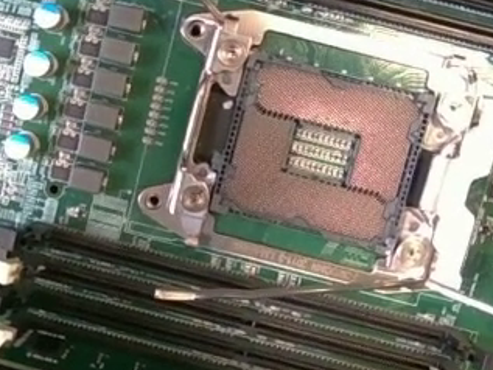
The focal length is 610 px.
Measured across, the empty CPU socket comes to 6 cm.
By my estimate, the empty CPU socket is 19 cm from the camera.
